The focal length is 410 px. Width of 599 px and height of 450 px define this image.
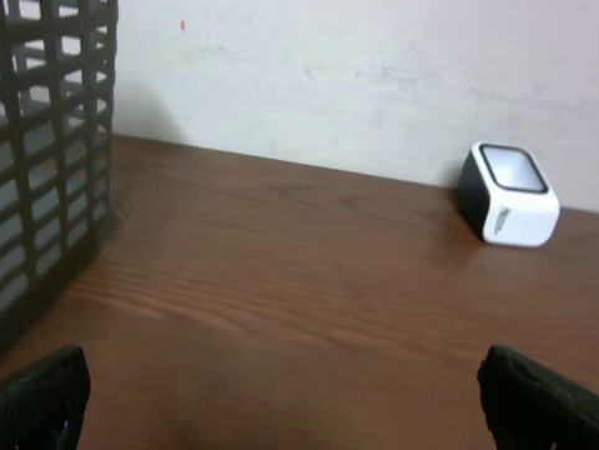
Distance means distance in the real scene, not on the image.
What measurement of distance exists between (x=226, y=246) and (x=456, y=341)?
0.23 meters

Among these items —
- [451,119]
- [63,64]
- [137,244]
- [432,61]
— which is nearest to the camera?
[63,64]

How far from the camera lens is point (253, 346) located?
0.31 m

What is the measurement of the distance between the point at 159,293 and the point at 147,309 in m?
0.02

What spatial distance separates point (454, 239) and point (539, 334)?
152mm

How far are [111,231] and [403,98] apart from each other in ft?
1.37

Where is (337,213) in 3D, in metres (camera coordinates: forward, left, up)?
(0.513, -0.047, 0.015)

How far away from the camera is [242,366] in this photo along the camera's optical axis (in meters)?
0.29

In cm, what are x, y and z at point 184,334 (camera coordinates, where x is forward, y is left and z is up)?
(31.2, 9.0, -8.5)

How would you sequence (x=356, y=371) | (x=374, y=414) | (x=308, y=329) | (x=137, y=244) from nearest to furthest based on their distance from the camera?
(x=374, y=414) < (x=356, y=371) < (x=308, y=329) < (x=137, y=244)

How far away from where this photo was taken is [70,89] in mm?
256

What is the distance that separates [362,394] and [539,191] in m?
0.35

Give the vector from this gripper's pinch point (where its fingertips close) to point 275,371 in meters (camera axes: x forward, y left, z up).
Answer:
(0.201, 0.013, -0.073)

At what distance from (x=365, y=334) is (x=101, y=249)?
10.16 inches

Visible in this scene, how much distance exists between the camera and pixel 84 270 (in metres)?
0.35

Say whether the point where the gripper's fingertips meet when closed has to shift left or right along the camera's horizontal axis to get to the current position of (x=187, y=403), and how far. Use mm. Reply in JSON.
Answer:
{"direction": "left", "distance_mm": 68}

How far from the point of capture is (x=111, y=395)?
0.26 meters

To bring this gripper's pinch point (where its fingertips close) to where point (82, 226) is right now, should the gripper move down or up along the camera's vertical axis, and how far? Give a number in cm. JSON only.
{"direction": "up", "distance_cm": 3.2}

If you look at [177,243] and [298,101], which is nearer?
[177,243]

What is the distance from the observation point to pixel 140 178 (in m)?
0.52

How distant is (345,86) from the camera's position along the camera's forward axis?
56.7cm

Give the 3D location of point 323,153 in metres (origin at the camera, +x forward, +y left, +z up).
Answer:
(0.620, -0.036, 0.109)

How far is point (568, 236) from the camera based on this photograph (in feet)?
1.81

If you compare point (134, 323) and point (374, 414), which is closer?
point (374, 414)

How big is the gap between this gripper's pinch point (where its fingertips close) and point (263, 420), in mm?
192

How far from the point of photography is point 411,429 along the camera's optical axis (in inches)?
10.77

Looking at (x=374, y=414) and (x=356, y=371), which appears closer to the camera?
(x=374, y=414)
